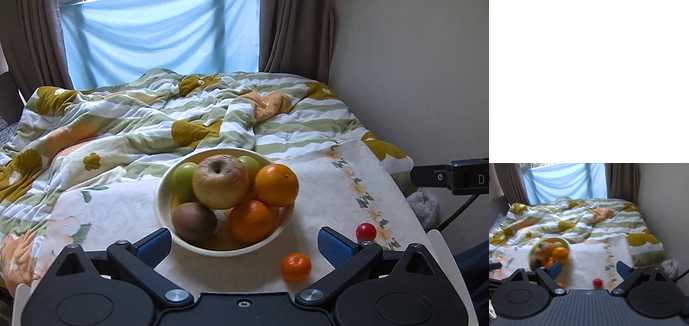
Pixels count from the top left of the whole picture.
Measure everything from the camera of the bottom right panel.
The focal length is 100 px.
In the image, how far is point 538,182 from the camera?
1.19 meters

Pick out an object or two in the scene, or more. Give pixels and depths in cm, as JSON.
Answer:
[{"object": "bowl", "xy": [568, 244], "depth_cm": 38.2}, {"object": "red fruit", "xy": [598, 283], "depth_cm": 28.0}, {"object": "white plastic bag", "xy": [670, 267], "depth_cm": 52.7}]

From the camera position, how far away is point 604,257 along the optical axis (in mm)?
365

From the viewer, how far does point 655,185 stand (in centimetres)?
63.1

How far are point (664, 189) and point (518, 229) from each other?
1.42 meters

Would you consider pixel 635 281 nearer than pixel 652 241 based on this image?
Yes

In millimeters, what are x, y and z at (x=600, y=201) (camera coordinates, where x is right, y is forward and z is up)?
(143, 1112, 508)

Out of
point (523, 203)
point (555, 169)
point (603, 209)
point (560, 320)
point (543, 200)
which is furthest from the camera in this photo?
point (543, 200)

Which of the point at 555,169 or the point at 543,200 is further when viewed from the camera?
the point at 543,200

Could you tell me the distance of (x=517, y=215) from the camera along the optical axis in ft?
3.04

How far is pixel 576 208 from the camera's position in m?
1.04

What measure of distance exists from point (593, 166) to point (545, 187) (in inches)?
31.53

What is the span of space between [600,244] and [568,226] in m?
0.42

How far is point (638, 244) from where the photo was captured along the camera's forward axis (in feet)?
1.69

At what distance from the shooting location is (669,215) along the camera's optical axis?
0.56m

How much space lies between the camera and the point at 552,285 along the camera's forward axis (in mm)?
65

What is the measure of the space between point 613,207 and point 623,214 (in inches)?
5.41

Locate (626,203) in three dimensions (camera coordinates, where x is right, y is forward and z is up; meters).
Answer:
(0.428, 1.013, 0.464)
